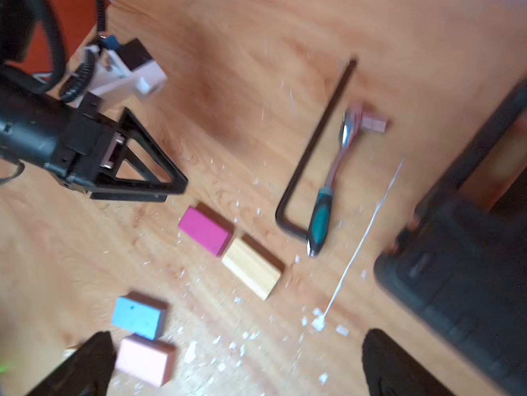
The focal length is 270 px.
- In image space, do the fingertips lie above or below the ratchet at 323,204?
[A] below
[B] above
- [A] below
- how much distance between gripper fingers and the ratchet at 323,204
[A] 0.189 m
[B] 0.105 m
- [A] 0.189 m
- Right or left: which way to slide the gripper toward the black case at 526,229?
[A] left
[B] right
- [B] right
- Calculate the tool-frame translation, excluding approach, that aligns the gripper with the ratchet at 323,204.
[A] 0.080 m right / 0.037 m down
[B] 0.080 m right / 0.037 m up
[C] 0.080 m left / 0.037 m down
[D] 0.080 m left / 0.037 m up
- [A] 0.080 m right / 0.037 m down
